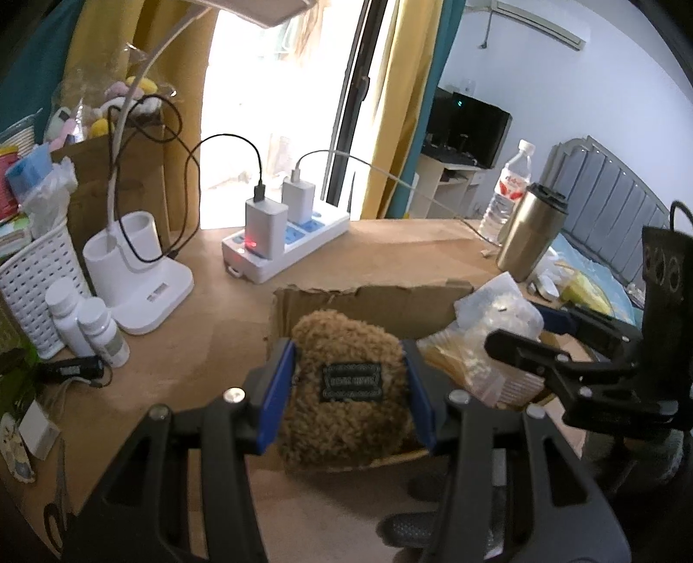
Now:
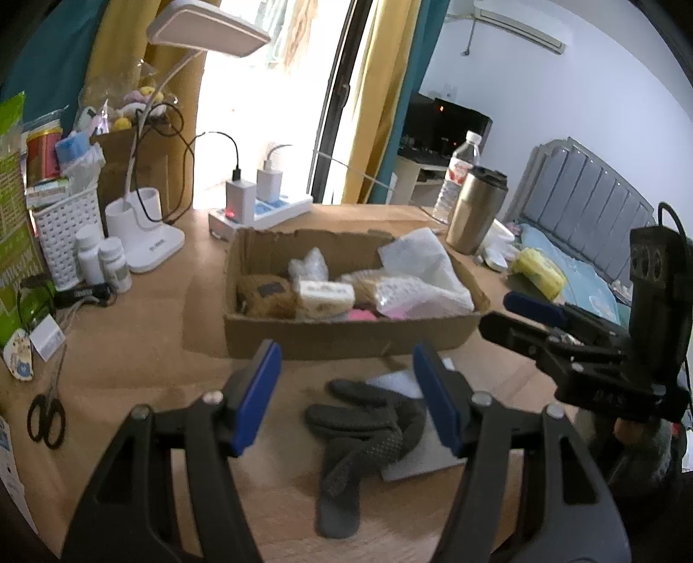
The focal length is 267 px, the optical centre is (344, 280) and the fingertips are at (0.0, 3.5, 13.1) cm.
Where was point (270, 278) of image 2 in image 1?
[327, 358]
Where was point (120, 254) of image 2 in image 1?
[106, 324]
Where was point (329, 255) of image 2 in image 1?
[397, 313]
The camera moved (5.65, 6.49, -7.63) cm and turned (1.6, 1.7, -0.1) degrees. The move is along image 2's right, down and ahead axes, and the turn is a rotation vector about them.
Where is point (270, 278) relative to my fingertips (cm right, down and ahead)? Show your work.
Match in image 1: (327, 358)
Lens distortion: small
Without the rotation = (327, 358) rotated by (-1.6, -1.7, 0.1) degrees = (319, 366)
Parallax in y = 366 - 278 = 88 px
Pixels from centre = 366 - 280 = 86 px
Depth = (focal length * move down - pixels from centre * move ahead) / parallax = (267 * 6.49 - 86 * (-7.63)) / 88 = (1732.83 - (-656.18)) / 88 = 2389.01 / 88 = 27.1 cm
Right of the camera: about -7.8 cm
Down from the camera: about -0.2 cm
Offset = (right, down, depth) - fingertips = (-7.8, -0.2, 27.1) - (0.0, 3.5, 13.1) = (-7.8, -3.7, 14.0) cm
Would closing now pinch that exact spot? no
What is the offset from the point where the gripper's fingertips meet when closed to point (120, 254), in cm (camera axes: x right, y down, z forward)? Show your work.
Match in image 1: (106, 324)
Lens distortion: too large to triangulate
Depth by eye: about 21.3 cm
Right of the camera: about -24.6 cm
Down from the camera: about -2.8 cm
Offset = (right, down, depth) - fingertips = (-24.6, -2.8, 21.3) - (0.0, 3.5, 13.1) = (-24.6, -6.3, 8.2) cm
Would closing now pinch that exact spot? no
